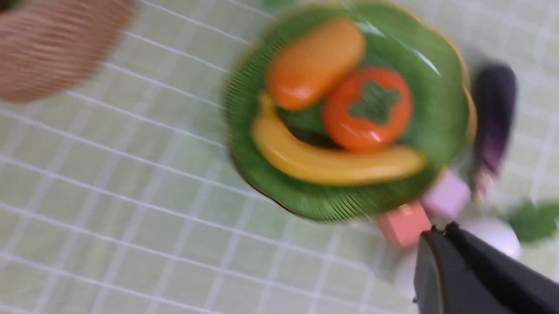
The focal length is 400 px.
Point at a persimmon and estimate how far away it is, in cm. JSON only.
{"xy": [367, 112], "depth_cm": 31.7}
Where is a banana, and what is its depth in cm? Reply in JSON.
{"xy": [329, 167], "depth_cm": 32.9}
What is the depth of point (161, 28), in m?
0.409
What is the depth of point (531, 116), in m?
0.435
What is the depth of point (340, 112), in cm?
32.4
